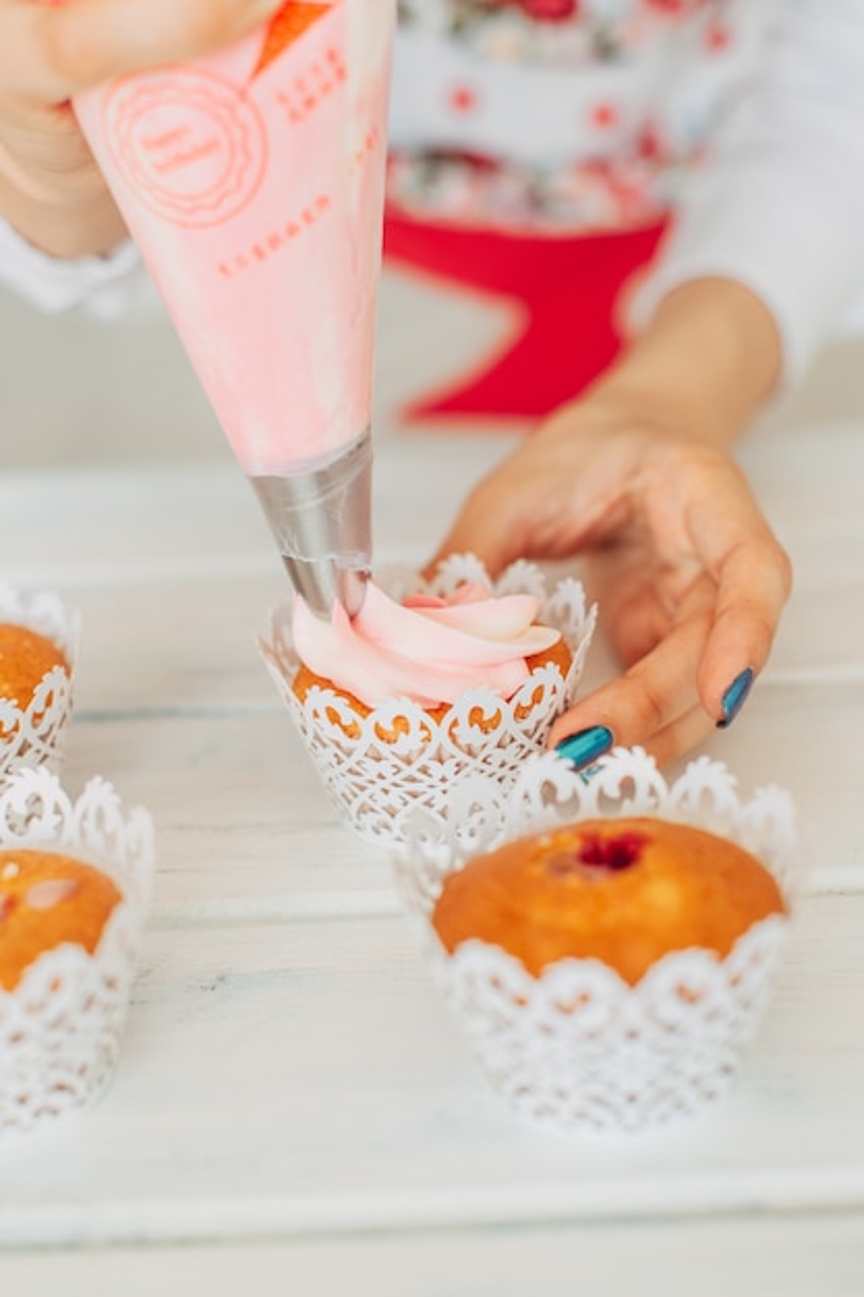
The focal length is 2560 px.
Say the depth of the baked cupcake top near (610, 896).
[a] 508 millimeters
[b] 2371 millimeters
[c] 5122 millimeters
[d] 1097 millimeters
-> a
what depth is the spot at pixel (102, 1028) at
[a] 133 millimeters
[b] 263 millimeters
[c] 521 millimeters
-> c
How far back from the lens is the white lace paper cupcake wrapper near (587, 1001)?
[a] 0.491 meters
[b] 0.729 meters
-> a
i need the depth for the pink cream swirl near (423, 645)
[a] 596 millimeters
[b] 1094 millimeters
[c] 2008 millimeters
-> a
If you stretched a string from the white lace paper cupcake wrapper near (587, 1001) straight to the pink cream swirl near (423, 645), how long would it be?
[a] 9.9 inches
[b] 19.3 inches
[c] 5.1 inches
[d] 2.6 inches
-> c
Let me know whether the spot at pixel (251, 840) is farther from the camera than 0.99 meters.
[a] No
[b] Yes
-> a
